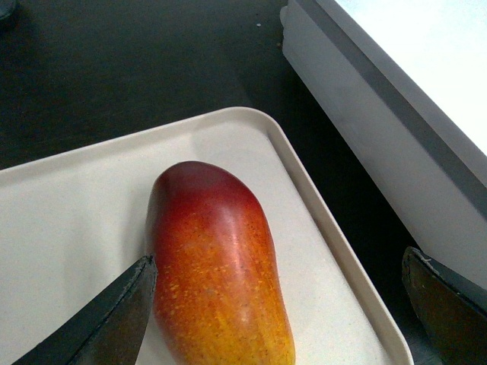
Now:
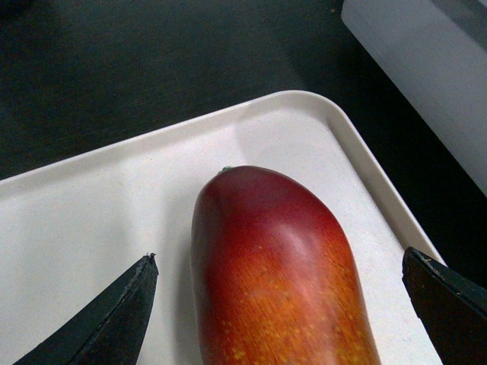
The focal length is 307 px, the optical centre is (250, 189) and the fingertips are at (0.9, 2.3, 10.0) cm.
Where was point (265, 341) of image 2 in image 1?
[192, 276]
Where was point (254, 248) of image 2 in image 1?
[190, 214]
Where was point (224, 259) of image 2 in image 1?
[167, 223]
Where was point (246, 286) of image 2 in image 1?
[182, 240]
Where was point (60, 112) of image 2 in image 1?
[39, 120]
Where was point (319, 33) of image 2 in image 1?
[266, 62]
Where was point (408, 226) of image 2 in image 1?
[321, 211]
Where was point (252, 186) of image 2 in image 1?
[193, 174]
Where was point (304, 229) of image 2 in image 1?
[229, 202]
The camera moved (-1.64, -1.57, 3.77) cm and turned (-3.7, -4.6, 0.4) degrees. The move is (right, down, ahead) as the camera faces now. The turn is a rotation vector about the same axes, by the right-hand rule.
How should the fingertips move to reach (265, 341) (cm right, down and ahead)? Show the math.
Match in image 1: (192, 276)
Lens distortion: small
Without the rotation = (192, 276) rotated by (3.7, 4.6, -0.4) degrees = (218, 254)
Disparity in y = 254 - 341 = -87 px
Pixels from centre = 254 - 189 = 65 px
Depth = (focal length × move down - pixels from centre × move ahead) / disparity = (307 × (-1.57) - 65 × 3.77) / (-87) = (-481.99 - 245.05) / (-87) = -727.04 / (-87) = 8.4 cm
Right of the camera = (x - centre x) × depth / focal length = (265 - 250) × 8.4 / 307 = 0.4 cm
Down from the camera = (y - centre y) × depth / focal length = (341 - 189) × 8.4 / 307 = 4.2 cm
From the fingertips = (right, down, depth) - fingertips = (0.4, 4.2, 8.4) - (0.9, 2.3, 10.0) = (-0.5, 1.9, -1.6) cm
Would closing now pinch that exact spot? yes
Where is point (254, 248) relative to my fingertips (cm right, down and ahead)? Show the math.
Match in image 1: (190, 214)
Lens distortion: small
Without the rotation = (190, 214) rotated by (3.7, 4.6, -0.4) degrees = (216, 194)
Disparity in y = 194 - 248 = -54 px
Pixels from centre = 194 - 189 = 5 px
Depth = (focal length × move down - pixels from centre × move ahead) / disparity = (307 × (-1.57) - 5 × 3.77) / (-54) = (-481.99 - 18.85) / (-54) = -500.84 / (-54) = 9.3 cm
Right of the camera = (x - centre x) × depth / focal length = (254 - 250) × 9.3 / 307 = 0.1 cm
Down from the camera = (y - centre y) × depth / focal length = (248 - 189) × 9.3 / 307 = 1.8 cm
From the fingertips = (right, down, depth) - fingertips = (0.1, 1.8, 9.3) - (0.9, 2.3, 10.0) = (-0.8, -0.5, -0.7) cm
Would closing now pinch that exact spot? yes
